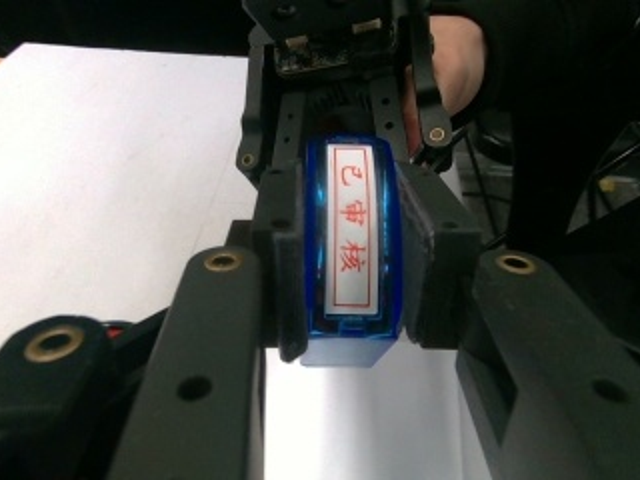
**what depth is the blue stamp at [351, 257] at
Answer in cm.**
about 9.7 cm

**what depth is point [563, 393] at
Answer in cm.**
about 5.3 cm

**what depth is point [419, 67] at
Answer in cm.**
about 16.0 cm

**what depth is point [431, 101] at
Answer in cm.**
about 15.9 cm

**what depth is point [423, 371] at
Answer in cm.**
about 25.3 cm

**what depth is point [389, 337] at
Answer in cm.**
about 9.7 cm

